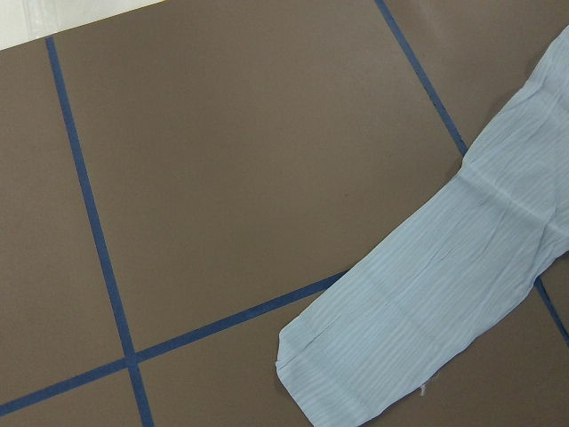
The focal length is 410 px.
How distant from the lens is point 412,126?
1.543 feet

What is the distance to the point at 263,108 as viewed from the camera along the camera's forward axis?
0.476 meters

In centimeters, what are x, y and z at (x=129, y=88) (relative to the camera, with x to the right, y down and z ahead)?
(-18.2, -14.9, 48.3)

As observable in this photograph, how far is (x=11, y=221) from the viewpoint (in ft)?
1.426

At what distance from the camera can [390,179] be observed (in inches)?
17.76

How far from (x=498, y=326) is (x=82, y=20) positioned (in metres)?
0.699

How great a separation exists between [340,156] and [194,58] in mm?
213

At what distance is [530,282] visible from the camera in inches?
16.43

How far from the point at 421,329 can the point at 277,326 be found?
140mm

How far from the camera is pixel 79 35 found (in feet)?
1.657

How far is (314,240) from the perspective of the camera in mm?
431

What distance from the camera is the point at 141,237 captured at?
43.0cm

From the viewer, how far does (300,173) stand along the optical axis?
45.3cm

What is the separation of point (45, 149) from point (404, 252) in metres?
0.406

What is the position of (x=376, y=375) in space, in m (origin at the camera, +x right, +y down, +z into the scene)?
(0.086, 0.151, 0.390)

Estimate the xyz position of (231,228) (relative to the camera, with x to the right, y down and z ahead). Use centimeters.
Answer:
(-5.6, 1.3, 43.4)

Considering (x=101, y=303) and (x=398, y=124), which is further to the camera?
(x=398, y=124)

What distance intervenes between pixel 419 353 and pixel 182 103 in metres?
0.369

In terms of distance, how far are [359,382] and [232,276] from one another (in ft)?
0.522

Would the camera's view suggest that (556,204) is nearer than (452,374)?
No

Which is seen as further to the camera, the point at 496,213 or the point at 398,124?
the point at 398,124
